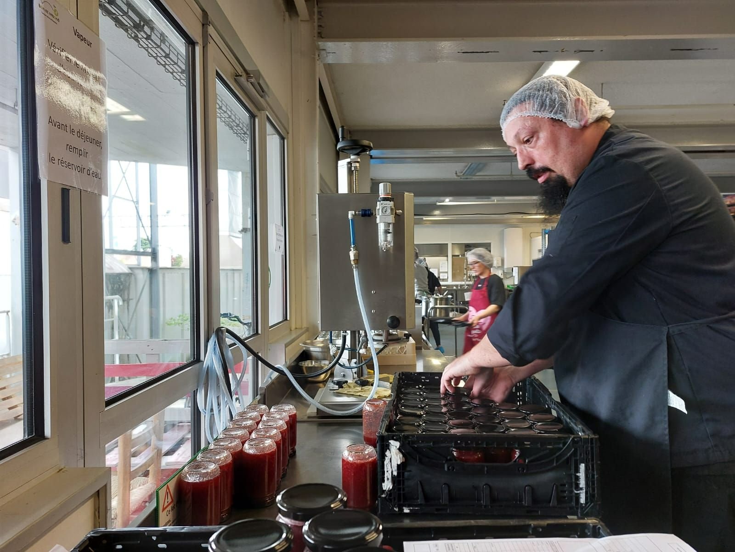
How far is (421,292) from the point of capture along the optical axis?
311 inches

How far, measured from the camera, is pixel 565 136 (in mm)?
1192

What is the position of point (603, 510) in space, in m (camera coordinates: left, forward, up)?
(-0.54, 1.06, -0.53)

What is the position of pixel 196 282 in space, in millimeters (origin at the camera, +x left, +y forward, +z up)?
(585, 1592, -21)

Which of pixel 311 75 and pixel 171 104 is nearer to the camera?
pixel 171 104

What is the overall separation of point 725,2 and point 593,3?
75cm

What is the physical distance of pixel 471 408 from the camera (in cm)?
113

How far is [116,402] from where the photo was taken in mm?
1047

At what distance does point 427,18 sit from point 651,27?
133 cm

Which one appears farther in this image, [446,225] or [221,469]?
[446,225]

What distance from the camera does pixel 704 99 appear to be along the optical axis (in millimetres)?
4363

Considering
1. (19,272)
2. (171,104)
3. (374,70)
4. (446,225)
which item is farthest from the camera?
(446,225)

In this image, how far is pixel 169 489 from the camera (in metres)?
0.76

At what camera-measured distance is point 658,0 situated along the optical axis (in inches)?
109

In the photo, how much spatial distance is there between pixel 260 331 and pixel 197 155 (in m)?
0.98

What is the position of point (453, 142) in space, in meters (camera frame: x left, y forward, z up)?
(-0.94, 5.12, 1.47)

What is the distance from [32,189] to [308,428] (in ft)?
3.29

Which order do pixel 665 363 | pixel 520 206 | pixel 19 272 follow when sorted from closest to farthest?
pixel 19 272 → pixel 665 363 → pixel 520 206

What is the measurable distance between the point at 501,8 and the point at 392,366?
2.23 metres

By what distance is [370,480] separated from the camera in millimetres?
926

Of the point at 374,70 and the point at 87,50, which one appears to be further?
the point at 374,70

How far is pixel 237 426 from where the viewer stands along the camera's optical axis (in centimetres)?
109

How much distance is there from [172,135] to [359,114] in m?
3.14
